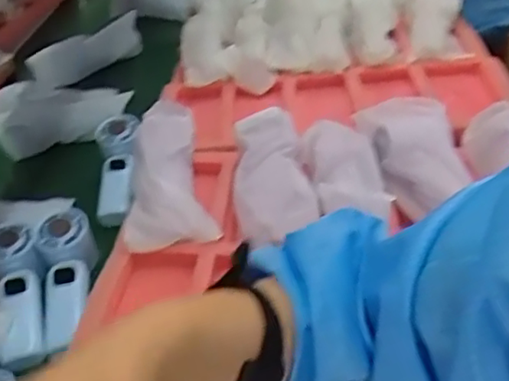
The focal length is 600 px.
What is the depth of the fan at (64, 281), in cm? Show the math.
Opposite edges: (55, 213), (66, 349)
Physical size ≈ 13.3 cm
Size in pixels = √((66 - 55)² + (349 - 213)²) = 136 px
Distance from the camera = focal length · physical size / size in pixels = 600 · 13.3 / 136 = 58.7 cm
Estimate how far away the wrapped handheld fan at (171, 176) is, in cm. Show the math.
Opposite edges: (160, 100), (197, 242)
Physical size ≈ 15.7 cm
Size in pixels = √((197 - 160)² + (242 - 100)²) = 147 px
Distance from the camera = focal length · physical size / size in pixels = 600 · 15.7 / 147 = 64.1 cm
